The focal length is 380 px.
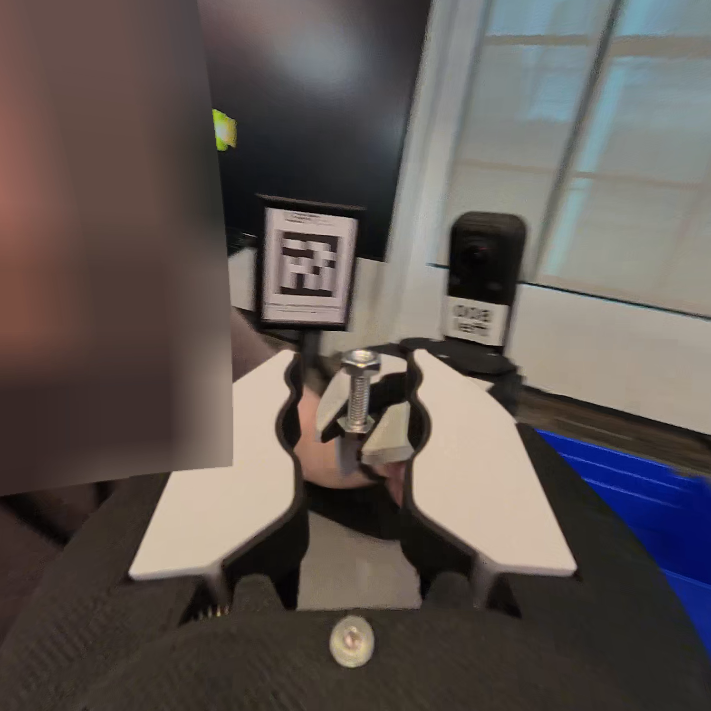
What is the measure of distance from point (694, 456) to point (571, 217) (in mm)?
1665

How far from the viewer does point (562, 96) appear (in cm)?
240.1

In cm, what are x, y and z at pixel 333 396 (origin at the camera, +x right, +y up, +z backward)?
(-1.0, -1.9, -16.7)

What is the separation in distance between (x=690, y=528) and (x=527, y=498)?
0.572 meters

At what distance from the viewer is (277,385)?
0.108 m

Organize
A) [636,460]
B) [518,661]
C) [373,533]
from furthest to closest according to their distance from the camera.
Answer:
[636,460]
[373,533]
[518,661]

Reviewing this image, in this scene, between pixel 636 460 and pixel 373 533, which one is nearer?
pixel 373 533

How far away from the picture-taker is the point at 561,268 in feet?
8.643

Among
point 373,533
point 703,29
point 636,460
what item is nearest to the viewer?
point 373,533

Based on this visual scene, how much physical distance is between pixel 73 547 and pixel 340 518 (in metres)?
0.431

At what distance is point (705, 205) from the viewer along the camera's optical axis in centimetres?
227.1

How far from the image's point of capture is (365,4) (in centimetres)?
128.7

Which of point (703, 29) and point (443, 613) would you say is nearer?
point (443, 613)

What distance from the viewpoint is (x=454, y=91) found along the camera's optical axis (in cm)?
254.5

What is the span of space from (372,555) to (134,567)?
0.413m

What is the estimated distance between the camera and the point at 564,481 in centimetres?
7.7

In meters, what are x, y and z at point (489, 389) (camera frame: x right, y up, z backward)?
(0.068, -0.019, -0.194)

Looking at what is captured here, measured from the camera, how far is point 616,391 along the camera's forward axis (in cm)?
262.5

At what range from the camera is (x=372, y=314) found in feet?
9.646

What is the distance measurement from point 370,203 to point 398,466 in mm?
1366

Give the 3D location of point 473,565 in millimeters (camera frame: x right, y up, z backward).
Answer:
(20, -36, -62)

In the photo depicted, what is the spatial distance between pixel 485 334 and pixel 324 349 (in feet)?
9.096
